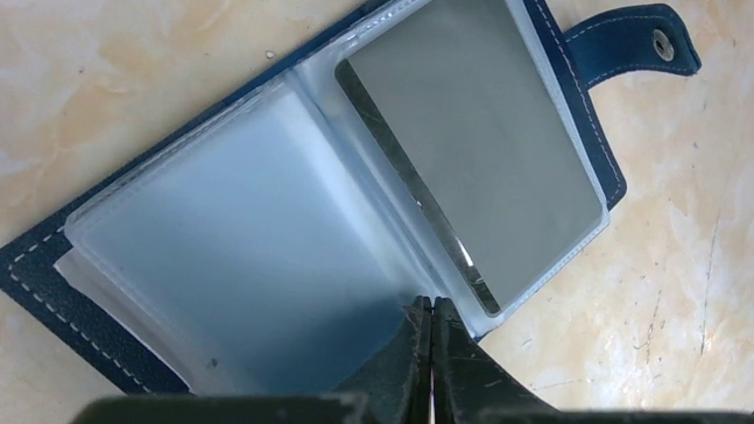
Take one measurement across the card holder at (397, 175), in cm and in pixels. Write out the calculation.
Actual span ≈ 16.2 cm
Edge pixels: (112, 379), (585, 61)
Span in pixels = sqrt((585 - 112)^2 + (379 - 61)^2) = 570 px
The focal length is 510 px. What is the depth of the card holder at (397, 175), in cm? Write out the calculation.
Distance = focal length * actual span / span in pixels = 510 * 16.2 / 570 = 14.5 cm
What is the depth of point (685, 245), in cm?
22.0
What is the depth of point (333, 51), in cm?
12.4
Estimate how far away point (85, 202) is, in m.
0.109
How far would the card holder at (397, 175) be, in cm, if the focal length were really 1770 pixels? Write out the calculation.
Distance = focal length * actual span / span in pixels = 1770 * 16.2 / 570 = 50.3 cm
